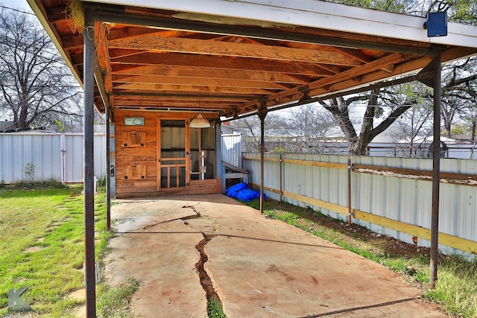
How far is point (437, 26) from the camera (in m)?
2.488
